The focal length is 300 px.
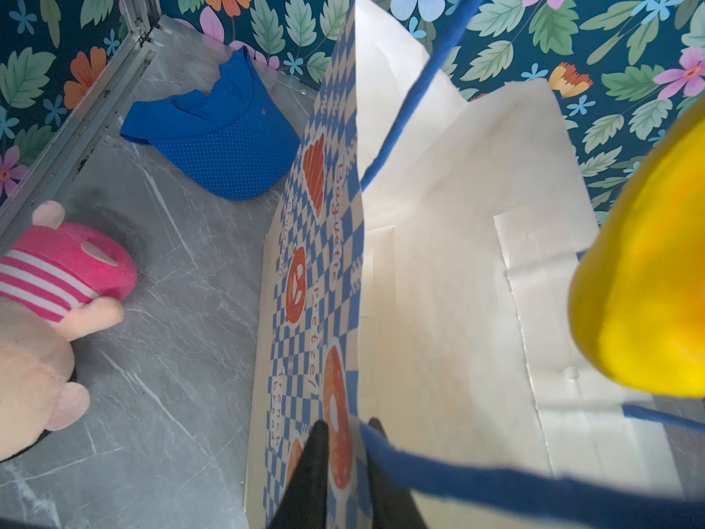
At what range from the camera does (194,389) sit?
30.2 cm

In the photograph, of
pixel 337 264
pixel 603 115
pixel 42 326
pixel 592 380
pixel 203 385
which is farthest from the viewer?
pixel 603 115

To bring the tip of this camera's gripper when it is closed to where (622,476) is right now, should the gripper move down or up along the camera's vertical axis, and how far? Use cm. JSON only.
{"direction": "down", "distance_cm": 3.6}

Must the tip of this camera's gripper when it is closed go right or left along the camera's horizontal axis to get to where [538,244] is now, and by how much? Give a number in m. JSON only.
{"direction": "right", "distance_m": 0.114}

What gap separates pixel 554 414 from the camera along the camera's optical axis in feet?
0.52

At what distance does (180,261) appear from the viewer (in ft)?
1.10

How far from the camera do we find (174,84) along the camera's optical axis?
397mm

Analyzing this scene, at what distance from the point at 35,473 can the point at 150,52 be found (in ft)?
1.56

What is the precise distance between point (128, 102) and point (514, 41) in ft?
1.68

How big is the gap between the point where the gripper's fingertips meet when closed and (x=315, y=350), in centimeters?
3.7

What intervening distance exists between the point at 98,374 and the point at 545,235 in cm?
38.8

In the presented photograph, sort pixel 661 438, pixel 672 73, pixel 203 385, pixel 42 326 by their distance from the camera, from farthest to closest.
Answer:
pixel 672 73 > pixel 203 385 > pixel 42 326 > pixel 661 438

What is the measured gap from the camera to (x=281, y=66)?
482mm

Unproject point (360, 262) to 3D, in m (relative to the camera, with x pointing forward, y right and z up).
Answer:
(0.091, 0.002, 0.001)

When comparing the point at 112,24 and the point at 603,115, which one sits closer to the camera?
the point at 112,24

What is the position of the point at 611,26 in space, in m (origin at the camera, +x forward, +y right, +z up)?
(0.372, 0.321, 0.274)

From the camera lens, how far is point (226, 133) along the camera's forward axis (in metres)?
0.36

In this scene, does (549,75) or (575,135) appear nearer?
(549,75)

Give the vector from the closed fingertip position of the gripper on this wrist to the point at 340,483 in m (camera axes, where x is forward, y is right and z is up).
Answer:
(-0.013, -0.001, -0.004)

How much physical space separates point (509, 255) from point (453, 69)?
368 millimetres

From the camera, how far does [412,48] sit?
0.15 meters

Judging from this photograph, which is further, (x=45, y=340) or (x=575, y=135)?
(x=575, y=135)

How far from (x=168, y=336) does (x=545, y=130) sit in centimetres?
36.4

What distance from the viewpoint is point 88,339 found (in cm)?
28.3

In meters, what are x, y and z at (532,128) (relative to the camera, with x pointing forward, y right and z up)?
(0.180, 0.109, 0.076)

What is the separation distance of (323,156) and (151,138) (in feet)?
1.01

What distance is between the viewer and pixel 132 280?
0.934 ft
